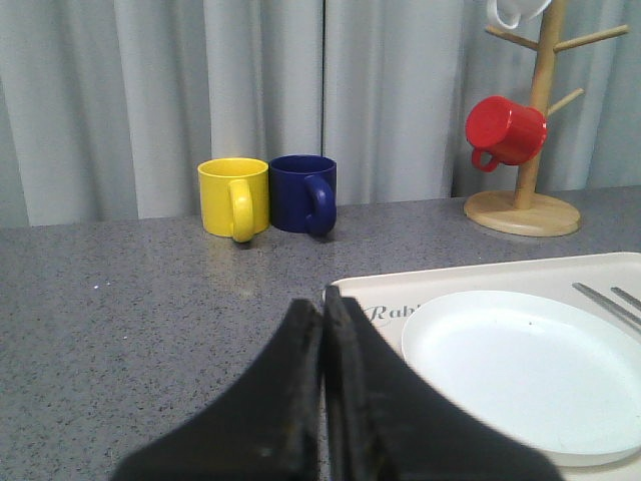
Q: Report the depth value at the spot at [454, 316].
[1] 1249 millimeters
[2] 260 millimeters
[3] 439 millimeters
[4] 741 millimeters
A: [3]
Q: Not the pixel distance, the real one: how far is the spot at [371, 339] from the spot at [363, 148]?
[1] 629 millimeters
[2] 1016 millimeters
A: [1]
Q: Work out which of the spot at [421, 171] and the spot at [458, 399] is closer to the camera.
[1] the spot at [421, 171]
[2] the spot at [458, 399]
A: [2]
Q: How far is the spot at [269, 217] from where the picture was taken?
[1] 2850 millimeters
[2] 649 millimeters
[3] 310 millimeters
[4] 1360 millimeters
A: [2]
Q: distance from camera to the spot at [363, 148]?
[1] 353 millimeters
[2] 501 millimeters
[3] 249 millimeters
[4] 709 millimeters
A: [4]
